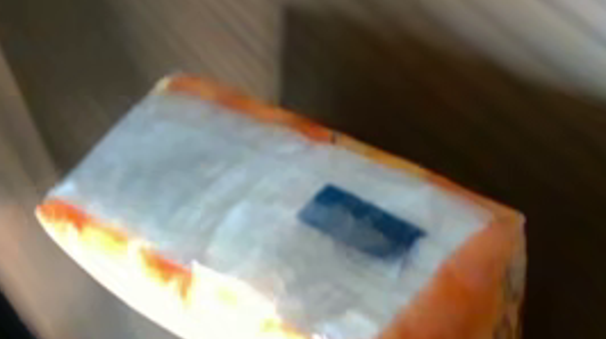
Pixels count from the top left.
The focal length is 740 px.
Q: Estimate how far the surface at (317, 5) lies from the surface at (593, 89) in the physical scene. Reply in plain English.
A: 37 millimeters
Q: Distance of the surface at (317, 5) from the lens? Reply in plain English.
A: It's 88 millimeters away.
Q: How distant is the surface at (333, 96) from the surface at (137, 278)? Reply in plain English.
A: Approximately 33 millimeters.
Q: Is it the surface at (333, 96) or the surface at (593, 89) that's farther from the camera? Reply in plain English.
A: It's the surface at (333, 96).
